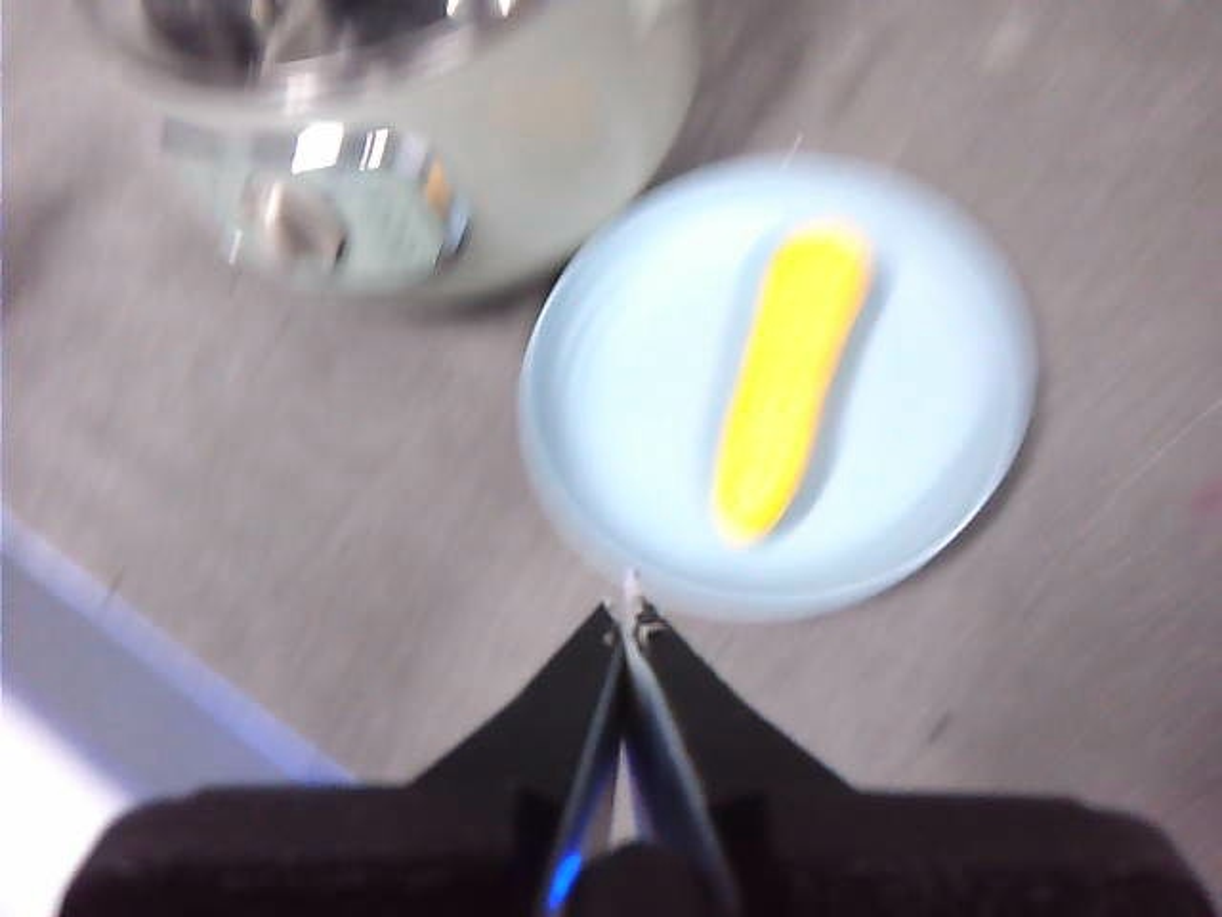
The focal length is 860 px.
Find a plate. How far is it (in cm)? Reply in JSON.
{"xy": [611, 409], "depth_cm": 37.6}
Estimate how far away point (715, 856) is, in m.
0.072
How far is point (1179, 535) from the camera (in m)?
0.319
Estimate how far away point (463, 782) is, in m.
0.078
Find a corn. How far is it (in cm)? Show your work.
Position in the image: (787, 383)
Endpoints: (739, 368), (825, 398)
Apparent size = sqrt((825 - 739)**2 + (398 - 368)**2) = 91 px
Real size ~ 3.6 cm
Depth = focal length * real size / apparent size = 860 * 3.6 / 91 = 34.0 cm
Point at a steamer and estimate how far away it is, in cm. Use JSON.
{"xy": [499, 136], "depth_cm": 32.1}
